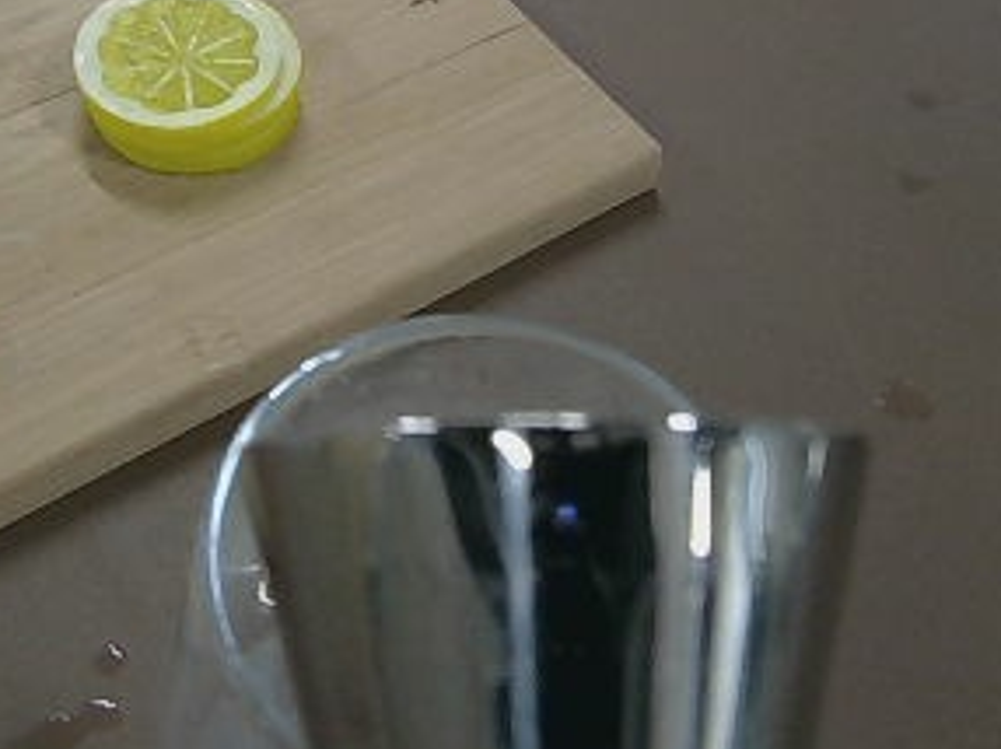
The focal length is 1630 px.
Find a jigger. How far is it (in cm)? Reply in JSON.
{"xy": [554, 586], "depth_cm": 11.0}
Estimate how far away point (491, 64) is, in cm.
48.7
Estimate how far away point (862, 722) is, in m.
0.372
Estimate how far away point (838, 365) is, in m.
0.440
